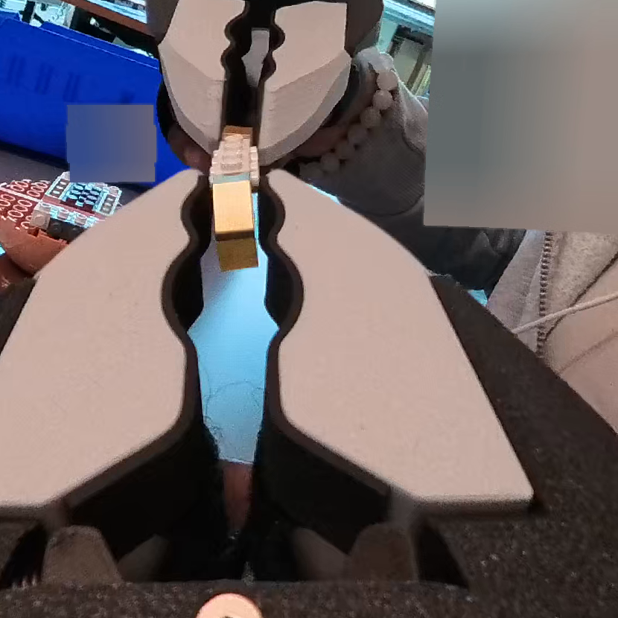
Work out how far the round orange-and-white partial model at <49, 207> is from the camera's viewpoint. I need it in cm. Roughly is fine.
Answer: 25 cm.
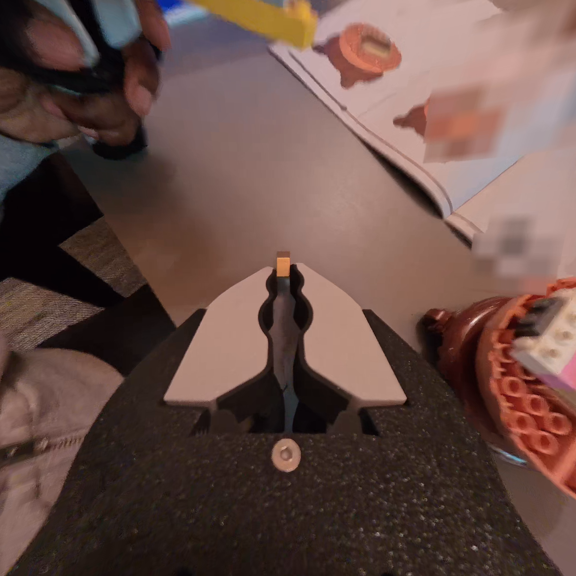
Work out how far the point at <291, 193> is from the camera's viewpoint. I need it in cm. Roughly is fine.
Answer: 17 cm.
